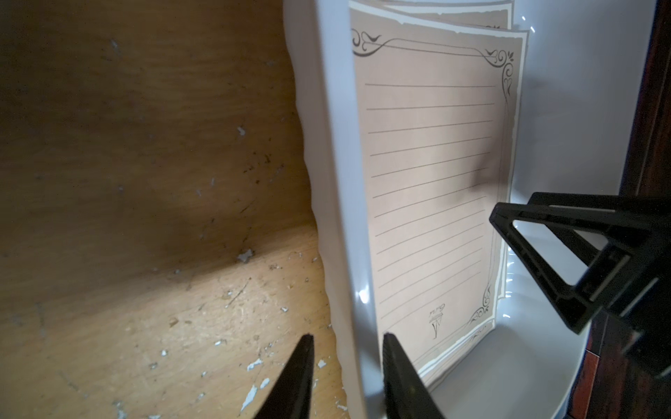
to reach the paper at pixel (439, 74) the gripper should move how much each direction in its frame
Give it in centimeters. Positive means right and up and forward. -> 5.9, 9.3, 10.2
